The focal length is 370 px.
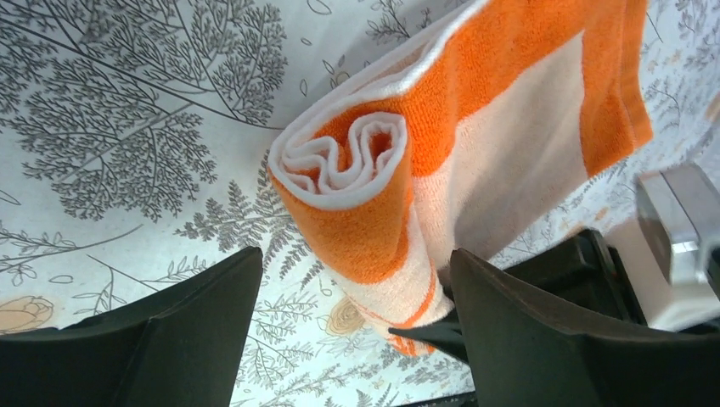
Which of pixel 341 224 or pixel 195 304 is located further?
pixel 341 224

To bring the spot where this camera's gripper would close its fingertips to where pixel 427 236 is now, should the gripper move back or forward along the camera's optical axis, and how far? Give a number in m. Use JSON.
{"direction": "forward", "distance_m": 0.050}

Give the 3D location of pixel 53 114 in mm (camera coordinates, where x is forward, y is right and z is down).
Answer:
(116, -99, -30)

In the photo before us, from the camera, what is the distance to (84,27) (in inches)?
4.33

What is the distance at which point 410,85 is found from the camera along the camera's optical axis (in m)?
0.15

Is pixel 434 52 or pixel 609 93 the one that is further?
pixel 609 93

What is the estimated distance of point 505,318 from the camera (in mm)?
93

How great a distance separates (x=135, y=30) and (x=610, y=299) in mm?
232

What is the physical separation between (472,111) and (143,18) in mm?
148

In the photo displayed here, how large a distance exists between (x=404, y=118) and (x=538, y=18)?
0.10 m

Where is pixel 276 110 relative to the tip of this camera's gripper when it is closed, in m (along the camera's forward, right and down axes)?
(0.006, -0.034, -0.061)

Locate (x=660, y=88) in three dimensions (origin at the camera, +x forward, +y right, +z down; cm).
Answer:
(34.8, 28.8, -11.4)

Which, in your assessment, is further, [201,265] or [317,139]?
[201,265]

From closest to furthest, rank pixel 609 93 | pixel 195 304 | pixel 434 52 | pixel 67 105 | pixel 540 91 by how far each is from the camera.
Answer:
pixel 195 304
pixel 67 105
pixel 434 52
pixel 540 91
pixel 609 93

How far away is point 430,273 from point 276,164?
0.10 meters

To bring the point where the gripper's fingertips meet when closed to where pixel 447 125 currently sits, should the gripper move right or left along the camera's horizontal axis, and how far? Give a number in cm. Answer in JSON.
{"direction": "right", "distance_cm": 4.4}

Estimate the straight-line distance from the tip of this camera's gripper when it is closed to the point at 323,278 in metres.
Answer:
0.08

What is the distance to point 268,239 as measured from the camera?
0.610ft

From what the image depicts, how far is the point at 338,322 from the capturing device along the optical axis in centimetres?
25.2

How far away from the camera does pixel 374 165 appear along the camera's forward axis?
0.14 meters

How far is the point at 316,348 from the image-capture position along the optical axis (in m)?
0.25

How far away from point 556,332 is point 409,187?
4.00 inches

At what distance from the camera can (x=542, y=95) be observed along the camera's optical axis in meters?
0.22

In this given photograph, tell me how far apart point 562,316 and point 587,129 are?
23.0cm

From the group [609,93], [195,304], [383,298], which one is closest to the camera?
[195,304]

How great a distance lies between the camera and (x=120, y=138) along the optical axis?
0.425 ft

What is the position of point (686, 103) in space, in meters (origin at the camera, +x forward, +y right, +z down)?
(0.400, 0.359, -0.115)
